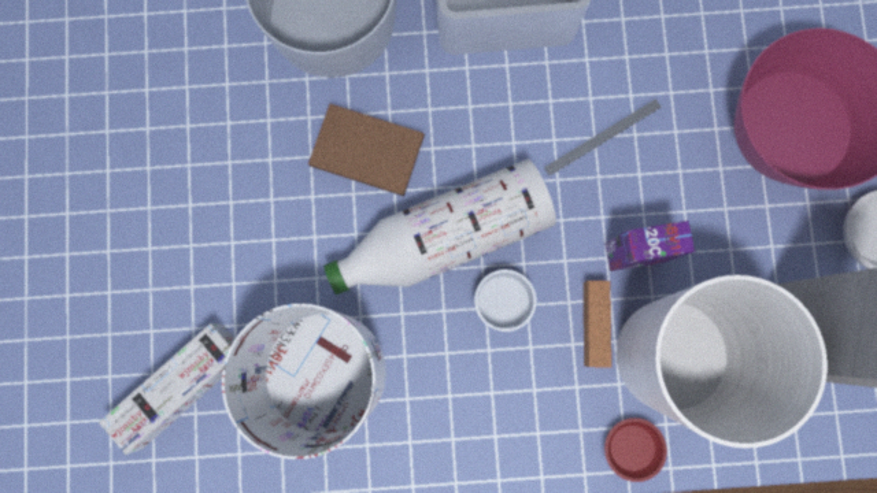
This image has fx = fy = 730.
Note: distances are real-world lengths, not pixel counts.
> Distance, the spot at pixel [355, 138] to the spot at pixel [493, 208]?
around 16.1 cm
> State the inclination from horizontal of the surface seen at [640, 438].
around 1°
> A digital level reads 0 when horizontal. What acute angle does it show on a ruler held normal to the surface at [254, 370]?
around 1°
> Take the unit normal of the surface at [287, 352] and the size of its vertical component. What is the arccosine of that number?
around 0°
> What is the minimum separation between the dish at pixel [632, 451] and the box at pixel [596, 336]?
around 4.9 cm
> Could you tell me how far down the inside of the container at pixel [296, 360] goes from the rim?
around 12.9 cm
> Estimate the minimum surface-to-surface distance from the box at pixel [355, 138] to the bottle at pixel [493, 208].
around 2.3 cm
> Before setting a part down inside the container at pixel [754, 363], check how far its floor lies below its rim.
around 15.9 cm
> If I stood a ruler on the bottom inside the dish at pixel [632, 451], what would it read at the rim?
around 1.1 cm
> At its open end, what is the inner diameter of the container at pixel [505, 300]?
around 5.2 cm
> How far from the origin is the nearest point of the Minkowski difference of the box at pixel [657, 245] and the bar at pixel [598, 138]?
around 8.3 cm
